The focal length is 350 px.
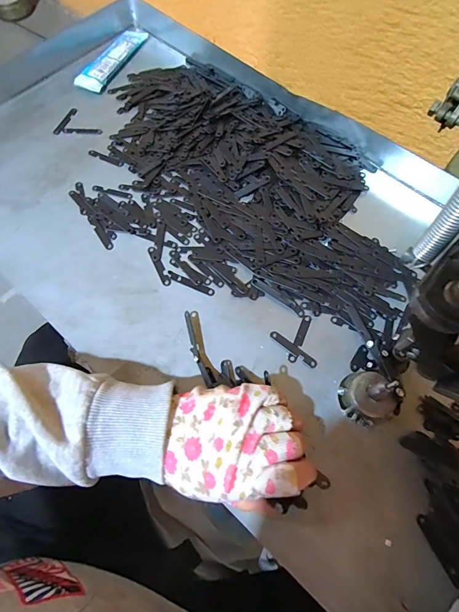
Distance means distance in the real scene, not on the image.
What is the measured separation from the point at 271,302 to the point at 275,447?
0.152 metres

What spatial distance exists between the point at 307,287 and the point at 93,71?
0.431m

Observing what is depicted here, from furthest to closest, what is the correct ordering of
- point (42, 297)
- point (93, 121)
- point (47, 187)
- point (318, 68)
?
point (318, 68) > point (93, 121) > point (47, 187) > point (42, 297)

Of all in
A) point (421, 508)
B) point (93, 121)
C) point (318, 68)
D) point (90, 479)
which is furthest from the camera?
point (318, 68)

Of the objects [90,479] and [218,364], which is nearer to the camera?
[90,479]

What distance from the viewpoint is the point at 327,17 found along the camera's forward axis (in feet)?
3.535

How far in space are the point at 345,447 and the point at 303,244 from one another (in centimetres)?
20.3

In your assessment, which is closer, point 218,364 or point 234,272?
point 218,364

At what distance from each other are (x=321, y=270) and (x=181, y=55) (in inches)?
15.97

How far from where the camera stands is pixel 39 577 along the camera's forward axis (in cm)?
24.8

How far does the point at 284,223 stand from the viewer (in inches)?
14.97

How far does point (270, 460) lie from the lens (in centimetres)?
24.1

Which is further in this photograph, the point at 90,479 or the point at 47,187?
the point at 47,187

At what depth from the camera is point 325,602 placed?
0.255m

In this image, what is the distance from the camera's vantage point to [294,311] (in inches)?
13.88

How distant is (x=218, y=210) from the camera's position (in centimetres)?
39.4

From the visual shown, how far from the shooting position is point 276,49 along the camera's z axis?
1.240 meters

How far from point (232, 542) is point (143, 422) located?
401 millimetres

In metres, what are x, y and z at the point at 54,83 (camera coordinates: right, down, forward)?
(-0.250, -0.318, 0.495)

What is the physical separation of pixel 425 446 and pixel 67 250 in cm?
40.3

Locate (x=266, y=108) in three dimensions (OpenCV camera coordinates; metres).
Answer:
(0.048, -0.258, 0.452)

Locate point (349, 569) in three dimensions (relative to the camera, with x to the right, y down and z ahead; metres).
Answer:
(0.092, 0.202, 0.266)

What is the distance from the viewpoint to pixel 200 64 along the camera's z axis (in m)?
0.504
